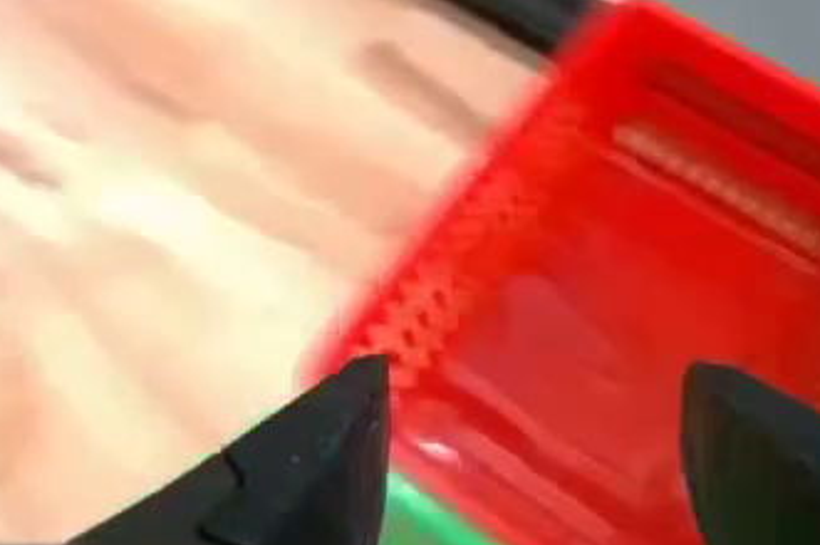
**Question:** Find the depth of the red bin @ x=660, y=318. In millimetres, please.
**Answer:** Maybe 252 mm.

**Question:** Which way to the red bin @ x=660, y=318 from the tool tip, left or right?
**Answer:** From what I can see, right.

